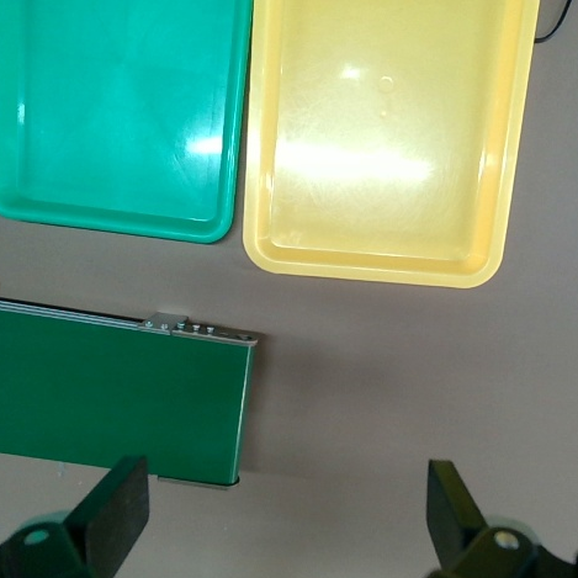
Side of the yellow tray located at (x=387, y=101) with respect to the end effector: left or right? Right
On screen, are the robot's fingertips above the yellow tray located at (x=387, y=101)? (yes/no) No
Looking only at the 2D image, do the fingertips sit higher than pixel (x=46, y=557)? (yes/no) Yes
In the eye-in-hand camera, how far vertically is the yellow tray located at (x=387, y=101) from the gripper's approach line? Up by 8.7 inches
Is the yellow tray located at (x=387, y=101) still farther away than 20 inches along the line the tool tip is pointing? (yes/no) No
